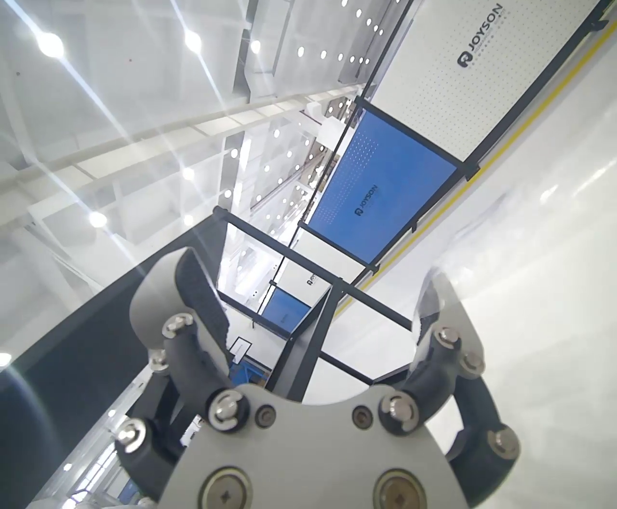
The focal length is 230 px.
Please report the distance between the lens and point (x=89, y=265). It's 3155 mm away.
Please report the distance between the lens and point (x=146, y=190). It's 3431 mm away.
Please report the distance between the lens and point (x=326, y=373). It's 2335 mm away.
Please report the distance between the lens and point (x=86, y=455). It's 3294 mm away.
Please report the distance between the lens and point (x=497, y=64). It's 1483 mm away.
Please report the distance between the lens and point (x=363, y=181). It's 2318 mm away.
